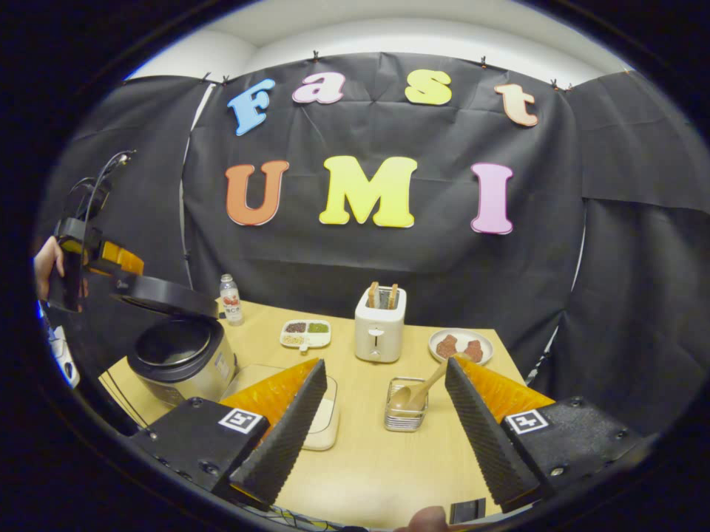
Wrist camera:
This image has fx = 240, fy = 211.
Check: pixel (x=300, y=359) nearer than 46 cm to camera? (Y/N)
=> N
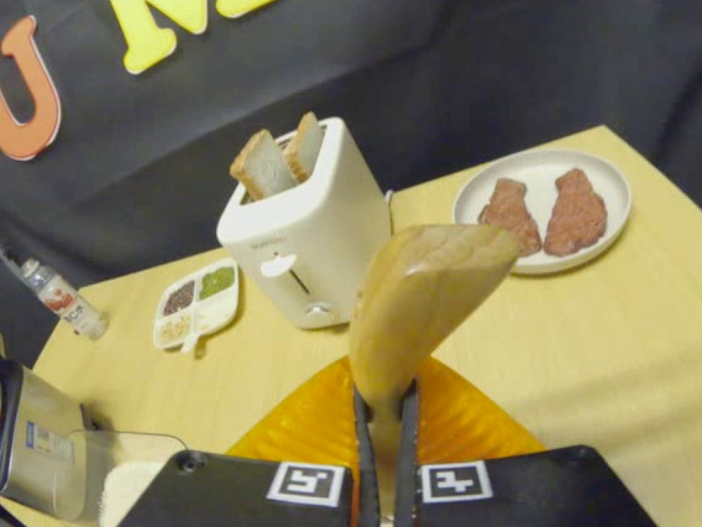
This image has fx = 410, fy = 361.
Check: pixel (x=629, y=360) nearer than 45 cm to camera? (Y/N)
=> Y
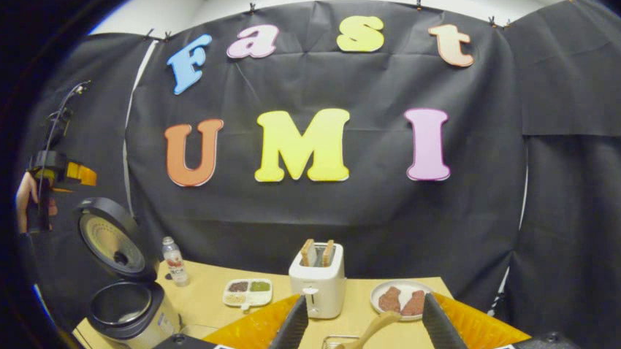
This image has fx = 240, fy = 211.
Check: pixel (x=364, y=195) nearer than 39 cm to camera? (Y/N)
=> N
